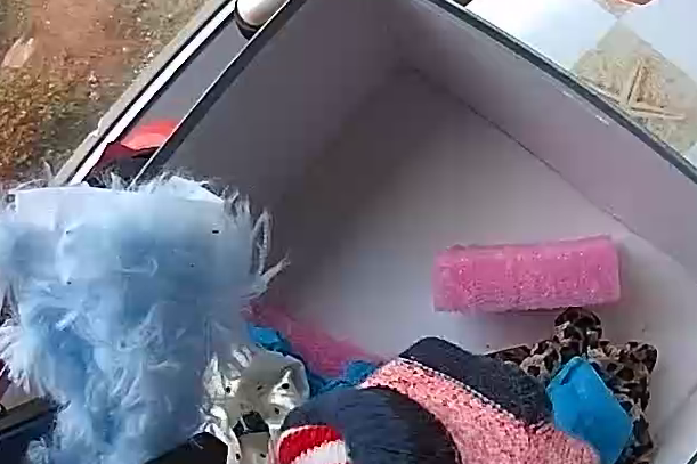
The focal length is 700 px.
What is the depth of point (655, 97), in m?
0.299
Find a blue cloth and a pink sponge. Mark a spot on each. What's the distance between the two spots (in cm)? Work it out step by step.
Blue cloth: at (584, 409), depth ≈ 22.1 cm
Pink sponge: at (521, 275), depth ≈ 25.8 cm
Difference in the image plane ≈ 4.8 cm
Depth difference = 25.8 − 22.1 = 3.7 cm
Straight-line distance = √(difference in the image plane² + depth difference²) = √(4.8² + 3.7²) = 6.1 cm
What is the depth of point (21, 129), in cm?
149.2
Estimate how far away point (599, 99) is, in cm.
20.4
